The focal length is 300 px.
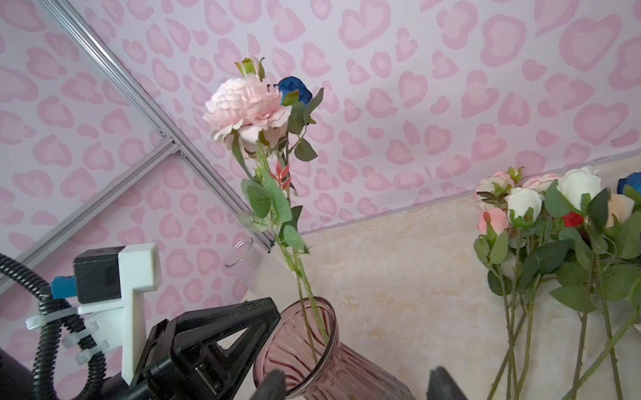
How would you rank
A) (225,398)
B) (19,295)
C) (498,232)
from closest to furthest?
(225,398) < (498,232) < (19,295)

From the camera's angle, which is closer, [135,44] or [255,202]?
[255,202]

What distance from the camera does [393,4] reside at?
1.635 ft

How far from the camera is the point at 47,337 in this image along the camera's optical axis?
213mm

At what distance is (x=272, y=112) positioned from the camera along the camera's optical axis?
0.291 m

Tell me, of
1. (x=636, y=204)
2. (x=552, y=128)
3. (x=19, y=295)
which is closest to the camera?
(x=636, y=204)

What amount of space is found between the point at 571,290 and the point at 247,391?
0.571 metres

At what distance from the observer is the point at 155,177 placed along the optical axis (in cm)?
84.0

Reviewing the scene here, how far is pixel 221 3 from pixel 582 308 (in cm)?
76.3

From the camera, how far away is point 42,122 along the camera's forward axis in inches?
27.64

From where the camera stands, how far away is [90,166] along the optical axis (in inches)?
29.25

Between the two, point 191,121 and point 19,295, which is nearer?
point 19,295

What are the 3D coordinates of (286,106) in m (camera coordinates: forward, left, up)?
(0.300, 0.031, 0.084)

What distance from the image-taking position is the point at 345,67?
59.3 cm

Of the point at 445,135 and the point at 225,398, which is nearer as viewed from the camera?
the point at 225,398

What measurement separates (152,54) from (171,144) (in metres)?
0.205

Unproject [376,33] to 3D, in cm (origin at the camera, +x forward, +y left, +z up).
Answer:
(53.5, -10.3, 27.5)

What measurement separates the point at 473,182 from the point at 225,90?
540 mm

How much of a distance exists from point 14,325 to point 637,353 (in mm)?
955

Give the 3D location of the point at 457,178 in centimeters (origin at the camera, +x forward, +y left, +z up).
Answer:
(63.0, -30.6, 4.4)

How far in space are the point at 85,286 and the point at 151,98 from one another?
74.4 centimetres

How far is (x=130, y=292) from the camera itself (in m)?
0.226

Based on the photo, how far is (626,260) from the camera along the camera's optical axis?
32.1cm
